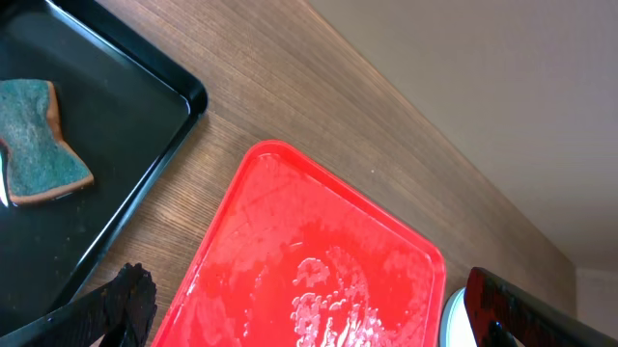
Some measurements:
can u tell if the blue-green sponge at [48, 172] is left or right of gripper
With the gripper as reference, the blue-green sponge at [48, 172] sits to the left.

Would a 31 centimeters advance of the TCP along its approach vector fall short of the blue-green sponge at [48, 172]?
No.

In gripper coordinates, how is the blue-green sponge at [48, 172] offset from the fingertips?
The hand-frame displacement from the fingertips to the blue-green sponge at [48, 172] is 20.2 centimeters to the left, 3.2 centimeters down and 14.5 centimeters forward.

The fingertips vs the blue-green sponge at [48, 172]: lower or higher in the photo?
The fingertips are lower in the photo.

